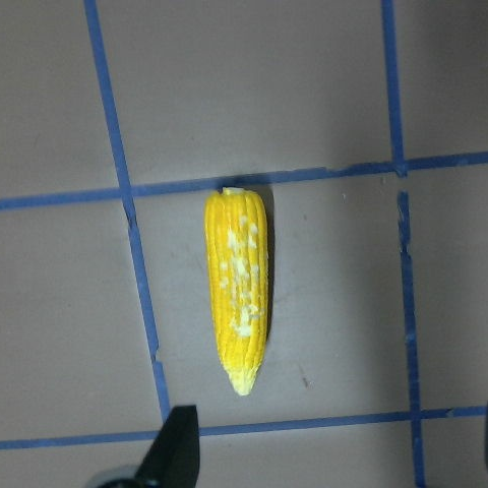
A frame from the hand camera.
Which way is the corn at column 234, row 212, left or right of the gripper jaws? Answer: left
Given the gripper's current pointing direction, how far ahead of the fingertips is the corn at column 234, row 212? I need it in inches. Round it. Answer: about 8 in
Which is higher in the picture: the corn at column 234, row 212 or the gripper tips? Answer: the corn at column 234, row 212
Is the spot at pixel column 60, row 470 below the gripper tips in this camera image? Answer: yes
